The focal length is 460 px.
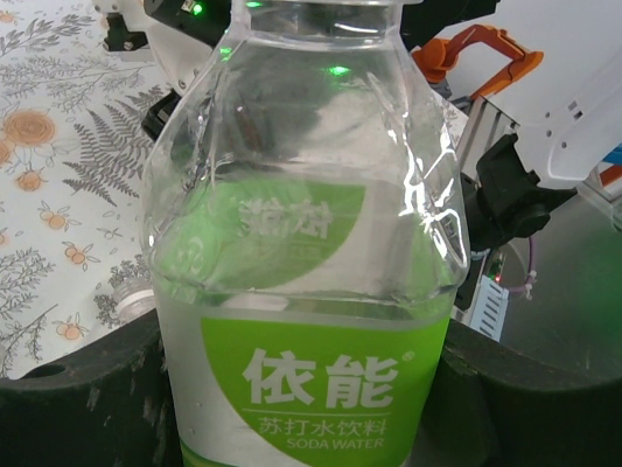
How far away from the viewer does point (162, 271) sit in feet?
0.234

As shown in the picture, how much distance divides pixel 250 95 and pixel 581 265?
27.46 inches

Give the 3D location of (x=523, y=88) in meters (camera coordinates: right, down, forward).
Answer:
(0.336, -0.230, 0.728)

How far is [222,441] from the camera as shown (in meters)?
0.083

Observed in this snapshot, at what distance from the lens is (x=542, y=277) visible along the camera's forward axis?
60.0 cm

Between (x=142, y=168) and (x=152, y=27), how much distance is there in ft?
0.579

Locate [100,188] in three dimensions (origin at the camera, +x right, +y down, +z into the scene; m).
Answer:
(-0.186, -0.040, 0.397)

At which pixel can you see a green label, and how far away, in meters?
[323,425], 0.080 meters

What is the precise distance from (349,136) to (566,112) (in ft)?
1.320

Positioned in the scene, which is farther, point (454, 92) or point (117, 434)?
point (454, 92)

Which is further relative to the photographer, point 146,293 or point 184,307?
point 146,293

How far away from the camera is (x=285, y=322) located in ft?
0.229

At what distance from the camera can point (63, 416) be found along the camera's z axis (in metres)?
0.053

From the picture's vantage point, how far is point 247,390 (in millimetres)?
76

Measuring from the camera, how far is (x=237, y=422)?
0.080 m

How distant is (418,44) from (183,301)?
20.2cm

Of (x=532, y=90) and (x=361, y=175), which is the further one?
(x=532, y=90)

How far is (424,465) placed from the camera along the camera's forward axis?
97 mm
